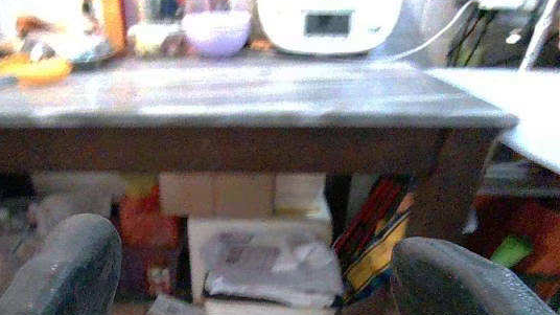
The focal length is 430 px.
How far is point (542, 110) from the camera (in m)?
0.53
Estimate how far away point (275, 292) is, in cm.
93.8
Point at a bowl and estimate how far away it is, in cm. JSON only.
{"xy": [217, 32], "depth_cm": 84.3}
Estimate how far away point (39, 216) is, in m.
1.18
